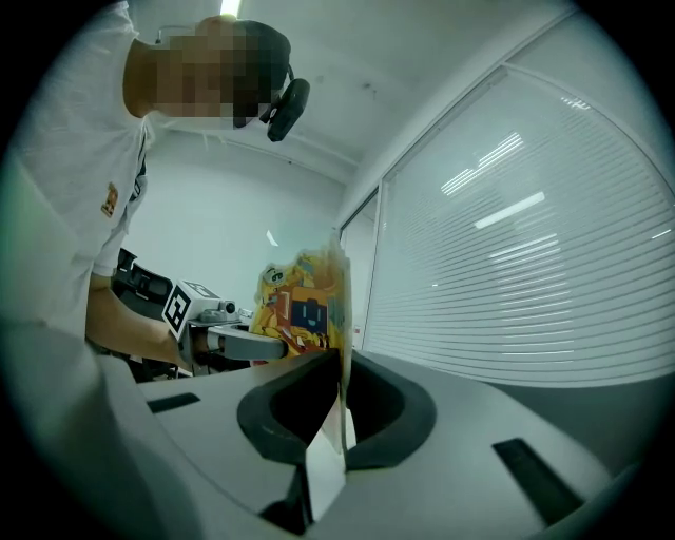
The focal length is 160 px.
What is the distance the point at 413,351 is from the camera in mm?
549

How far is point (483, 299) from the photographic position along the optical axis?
37.8cm

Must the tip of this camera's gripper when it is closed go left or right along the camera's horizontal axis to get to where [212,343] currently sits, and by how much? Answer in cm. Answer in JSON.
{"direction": "left", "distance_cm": 15.2}

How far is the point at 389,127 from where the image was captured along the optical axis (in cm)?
151.4

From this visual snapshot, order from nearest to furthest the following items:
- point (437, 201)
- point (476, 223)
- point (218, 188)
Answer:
point (476, 223) < point (437, 201) < point (218, 188)

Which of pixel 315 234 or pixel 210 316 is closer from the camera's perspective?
pixel 210 316

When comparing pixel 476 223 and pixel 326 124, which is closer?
pixel 476 223

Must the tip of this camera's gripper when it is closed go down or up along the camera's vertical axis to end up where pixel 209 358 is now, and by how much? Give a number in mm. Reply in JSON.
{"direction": "down", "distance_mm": 70}

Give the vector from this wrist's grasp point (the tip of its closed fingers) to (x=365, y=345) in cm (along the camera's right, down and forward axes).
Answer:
(15.2, 36.9, 71.7)

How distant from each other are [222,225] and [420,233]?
214.1cm

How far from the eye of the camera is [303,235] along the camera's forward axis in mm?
1990

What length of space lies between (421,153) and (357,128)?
158.4 centimetres

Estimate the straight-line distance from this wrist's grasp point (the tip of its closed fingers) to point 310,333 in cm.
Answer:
7.5

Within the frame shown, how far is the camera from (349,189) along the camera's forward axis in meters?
2.212

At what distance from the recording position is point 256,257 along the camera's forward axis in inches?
69.01

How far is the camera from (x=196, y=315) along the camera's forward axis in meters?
0.164

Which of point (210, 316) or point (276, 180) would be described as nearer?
point (210, 316)

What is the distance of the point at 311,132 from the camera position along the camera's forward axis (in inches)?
77.91

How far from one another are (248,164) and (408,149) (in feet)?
7.605

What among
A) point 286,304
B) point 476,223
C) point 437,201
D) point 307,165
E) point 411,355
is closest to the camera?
point 286,304

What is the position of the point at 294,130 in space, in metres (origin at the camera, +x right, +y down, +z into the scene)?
(-0.676, -2.116, 1.920)

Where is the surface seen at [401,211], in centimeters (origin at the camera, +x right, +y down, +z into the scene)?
(39.2, -36.6, 93.7)

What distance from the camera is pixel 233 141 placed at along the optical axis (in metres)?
1.864

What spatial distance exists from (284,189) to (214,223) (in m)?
1.067

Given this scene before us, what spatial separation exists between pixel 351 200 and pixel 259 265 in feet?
4.446

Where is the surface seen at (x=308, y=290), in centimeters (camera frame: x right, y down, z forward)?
(-3.6, 2.5, 18.5)

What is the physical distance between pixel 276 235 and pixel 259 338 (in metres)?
1.925
